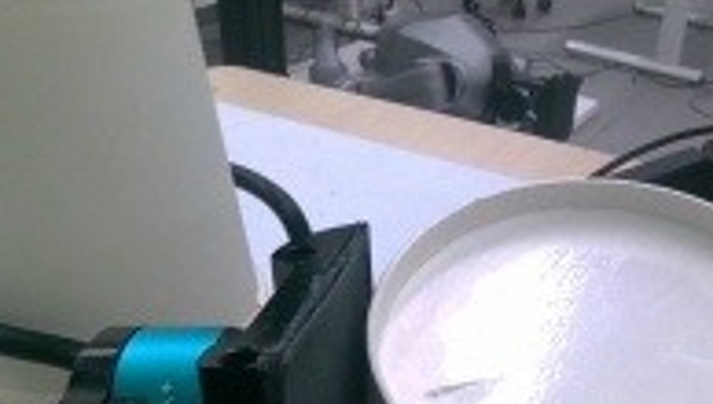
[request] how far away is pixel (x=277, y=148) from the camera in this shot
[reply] 0.577 m
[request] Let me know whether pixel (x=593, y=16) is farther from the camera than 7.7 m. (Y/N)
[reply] N
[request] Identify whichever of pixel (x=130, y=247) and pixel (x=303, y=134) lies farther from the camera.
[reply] pixel (x=303, y=134)
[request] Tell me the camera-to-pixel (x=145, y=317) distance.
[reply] 0.190 m
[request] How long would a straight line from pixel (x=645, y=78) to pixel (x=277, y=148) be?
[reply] 2.245 m
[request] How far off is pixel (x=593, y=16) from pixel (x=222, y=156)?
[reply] 3.173 m
